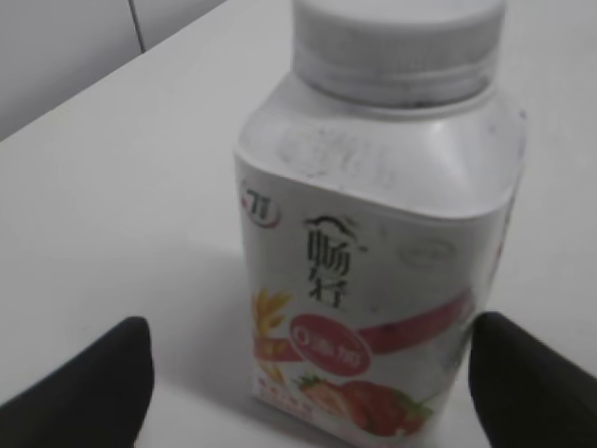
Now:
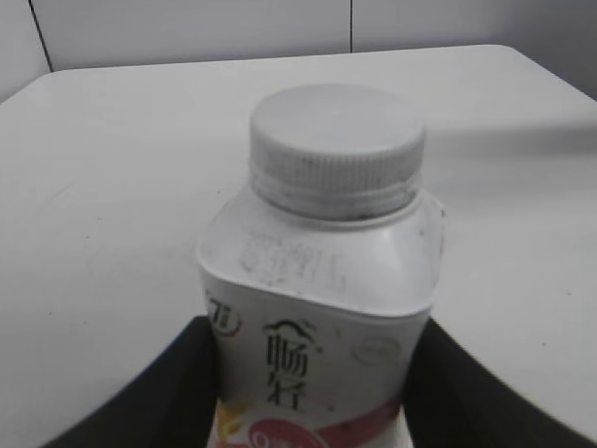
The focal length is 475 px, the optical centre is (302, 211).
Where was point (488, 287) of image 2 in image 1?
out of view
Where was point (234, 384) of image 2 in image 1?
on the gripper
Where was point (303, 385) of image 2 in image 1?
moved
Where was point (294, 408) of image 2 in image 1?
moved
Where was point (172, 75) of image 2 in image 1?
out of view
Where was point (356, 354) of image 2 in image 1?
moved
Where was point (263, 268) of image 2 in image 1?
moved
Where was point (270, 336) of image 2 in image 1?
moved
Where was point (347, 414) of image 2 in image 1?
moved
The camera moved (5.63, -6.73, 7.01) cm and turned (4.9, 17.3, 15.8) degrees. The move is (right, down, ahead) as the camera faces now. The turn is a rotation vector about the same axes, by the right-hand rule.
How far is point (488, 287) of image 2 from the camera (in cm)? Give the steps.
Same point in image 1: out of view, so can't triangulate
Depth ≈ 23.5 cm
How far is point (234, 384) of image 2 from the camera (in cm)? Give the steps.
Same point in image 1: it moves with the camera, so can't triangulate
Depth ≈ 10.4 cm
